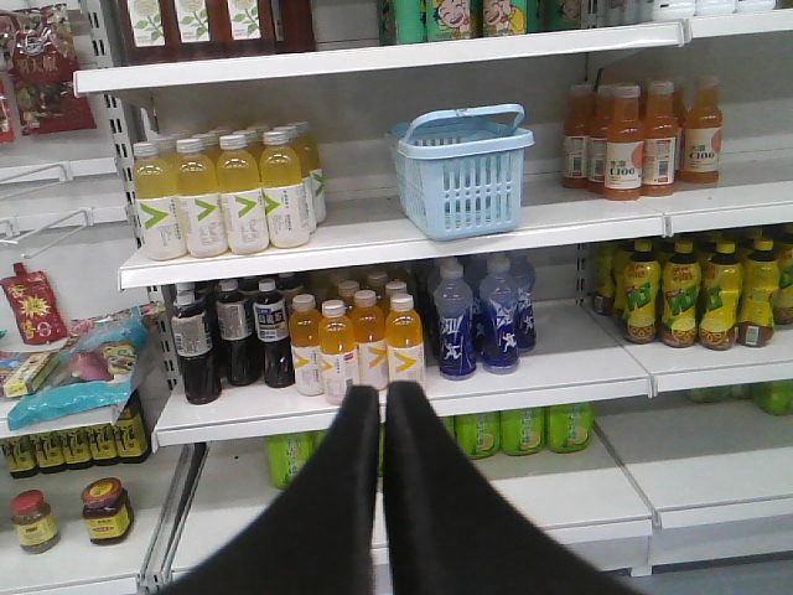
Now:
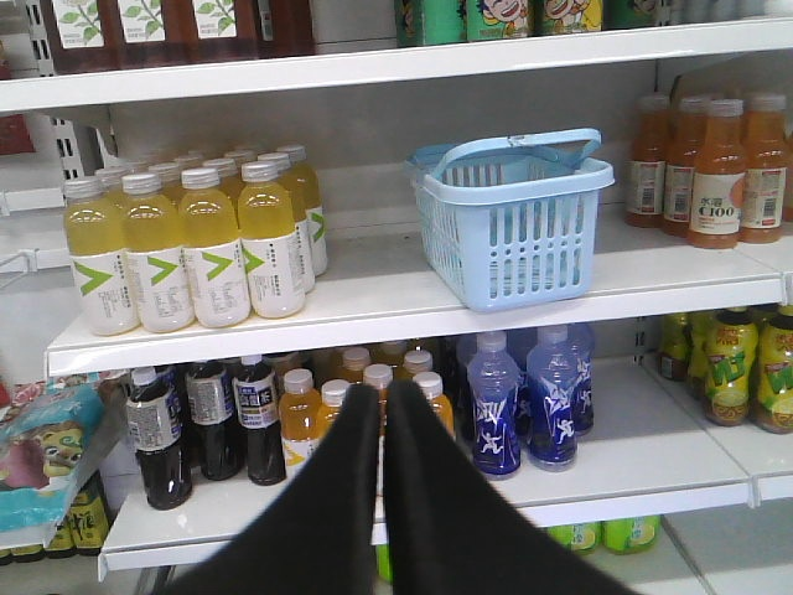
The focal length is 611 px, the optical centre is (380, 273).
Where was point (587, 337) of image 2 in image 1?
[528, 271]
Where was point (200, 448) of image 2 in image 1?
[226, 362]
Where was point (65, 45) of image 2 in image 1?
[137, 44]
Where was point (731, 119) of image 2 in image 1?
[631, 100]
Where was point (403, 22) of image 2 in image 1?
[383, 27]
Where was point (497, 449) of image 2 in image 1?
[456, 355]
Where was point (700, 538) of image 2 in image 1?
[626, 440]
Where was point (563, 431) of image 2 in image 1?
[507, 342]
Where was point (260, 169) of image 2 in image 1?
[277, 135]
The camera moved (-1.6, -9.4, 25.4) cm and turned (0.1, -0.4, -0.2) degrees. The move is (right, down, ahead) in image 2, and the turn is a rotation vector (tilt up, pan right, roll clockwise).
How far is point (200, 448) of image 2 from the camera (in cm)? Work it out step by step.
Same point in image 1: (226, 362)
Lens distortion: small
Without the rotation = (226, 362) rotated by (-0.1, 0.4, 0.2) degrees = (230, 362)
Parallax in y = 362 - 448 = -86 px
Pixels from centre = 362 - 273 = 89 px
Depth = (focal length * move down - pixels from centre * move ahead) / parallax = (611 * (-9.4) - 89 * 25.4) / (-86) = (-5743.4 - 2260.6) / (-86) = -8004 / (-86) = 93.1 cm
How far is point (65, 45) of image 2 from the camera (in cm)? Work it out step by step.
Same point in image 1: (137, 44)
Lens distortion: small
Without the rotation = (137, 44) rotated by (-0.1, 0.4, 0.2) degrees = (143, 45)
Parallax in x = 143 - 65 = 78 px
Pixels from centre = 143 - 380 = -237 px
Depth = (focal length * move right - pixels from centre * move ahead) / parallax = (611 * (-1.6) - (-237) * 25.4) / 78 = (-977.6 - (-6019.8)) / 78 = 5042.2 / 78 = 64.6 cm
